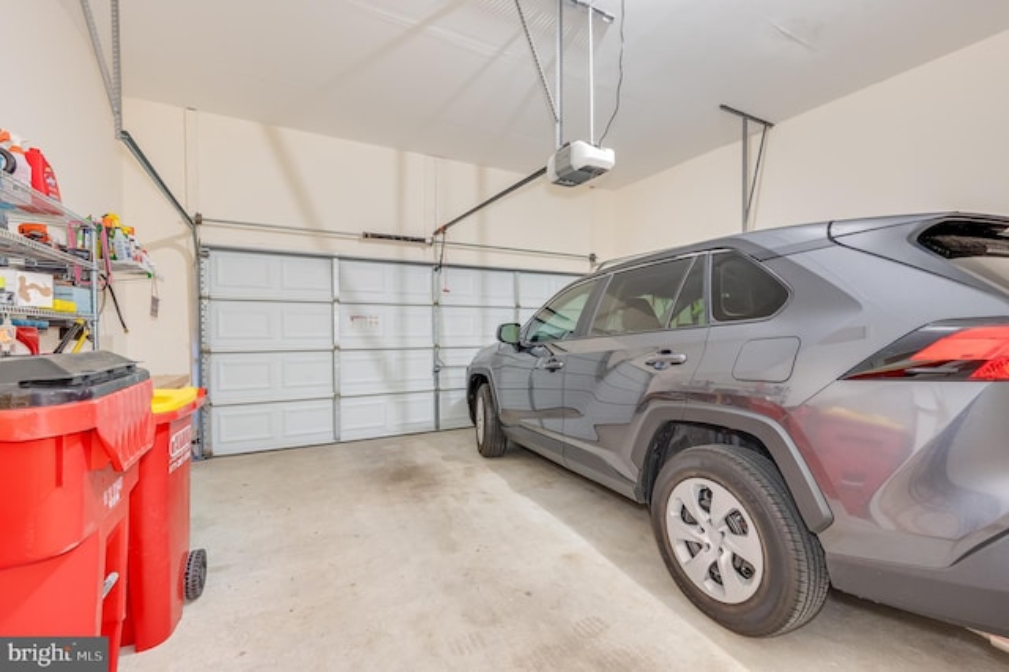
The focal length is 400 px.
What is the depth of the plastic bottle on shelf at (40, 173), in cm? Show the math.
Opposite edges: (34, 147), (48, 196)
Real span ≈ 24.7 cm
Span in the image = √((48 − 34)² + (196 − 147)²) = 51 px
Depth = focal length × real span ÷ span in the image = 400 × 24.7 ÷ 51 = 193.7 cm
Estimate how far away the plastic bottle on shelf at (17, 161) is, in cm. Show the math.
Opposite edges: (17, 140), (24, 184)
Real span ≈ 19.9 cm
Span in the image = √((24 − 17)² + (184 − 140)²) = 45 px
Depth = focal length × real span ÷ span in the image = 400 × 19.9 ÷ 45 = 176.9 cm
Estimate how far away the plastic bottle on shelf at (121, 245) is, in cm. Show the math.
Opposite edges: (122, 227), (121, 260)
Real span ≈ 23.3 cm
Span in the image = √((122 − 121)² + (260 − 227)²) = 33 px
Depth = focal length × real span ÷ span in the image = 400 × 23.3 ÷ 33 = 282.4 cm
